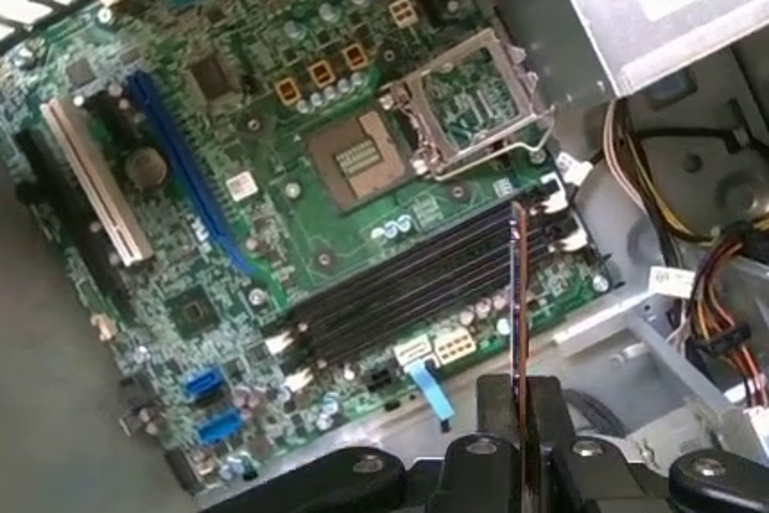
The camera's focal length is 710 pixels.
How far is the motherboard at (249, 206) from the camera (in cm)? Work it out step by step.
True span ≈ 24.9 cm
Edges: (78, 290), (526, 71)
Span in the image = sqrt((526 - 78)^2 + (290 - 71)^2) = 499 px
Depth = focal length * true span / span in the image = 710 * 24.9 / 499 = 35.4 cm
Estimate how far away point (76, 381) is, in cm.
32.9
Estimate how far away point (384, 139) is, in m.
0.349
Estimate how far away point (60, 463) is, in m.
0.296
